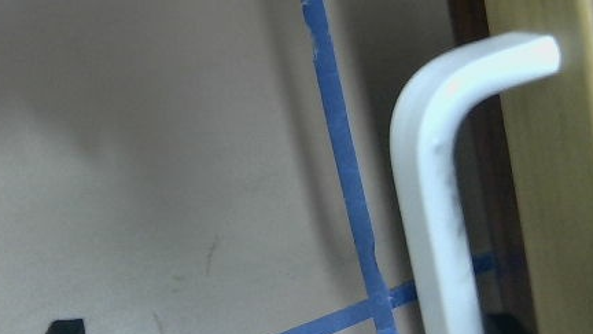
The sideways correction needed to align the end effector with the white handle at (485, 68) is 6 cm right.
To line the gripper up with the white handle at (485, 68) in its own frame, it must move 6 cm up.
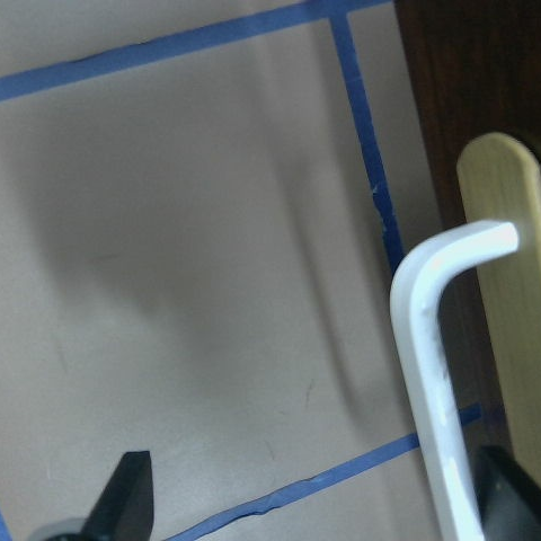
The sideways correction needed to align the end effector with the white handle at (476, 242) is 5 cm right.
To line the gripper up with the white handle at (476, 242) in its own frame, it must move 7 cm up.
